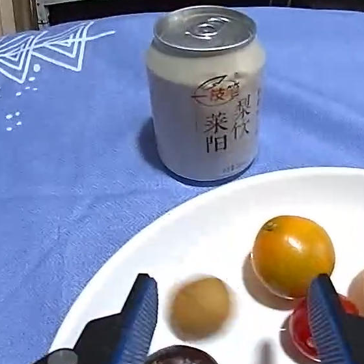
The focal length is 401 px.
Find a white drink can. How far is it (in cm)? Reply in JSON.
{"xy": [206, 96], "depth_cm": 19.4}
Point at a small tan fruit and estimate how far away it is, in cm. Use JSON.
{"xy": [200, 306], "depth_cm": 16.3}
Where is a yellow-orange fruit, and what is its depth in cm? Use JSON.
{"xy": [293, 255], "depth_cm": 16.4}
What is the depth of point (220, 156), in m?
0.23
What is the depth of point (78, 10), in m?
1.09
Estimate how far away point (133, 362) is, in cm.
8.7
